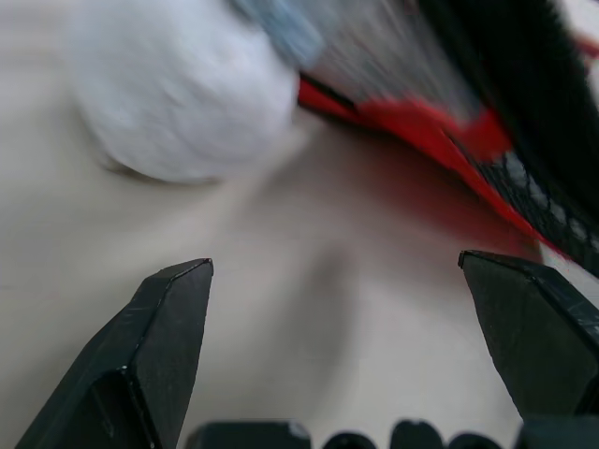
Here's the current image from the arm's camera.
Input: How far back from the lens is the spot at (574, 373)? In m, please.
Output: 0.062
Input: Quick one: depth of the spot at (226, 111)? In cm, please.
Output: 10.5
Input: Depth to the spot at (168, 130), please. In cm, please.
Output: 10.8
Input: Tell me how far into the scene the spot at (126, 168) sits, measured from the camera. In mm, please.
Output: 137
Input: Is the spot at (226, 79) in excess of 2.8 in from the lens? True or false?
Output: true
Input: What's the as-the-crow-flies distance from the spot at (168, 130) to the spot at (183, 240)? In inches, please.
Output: 1.6
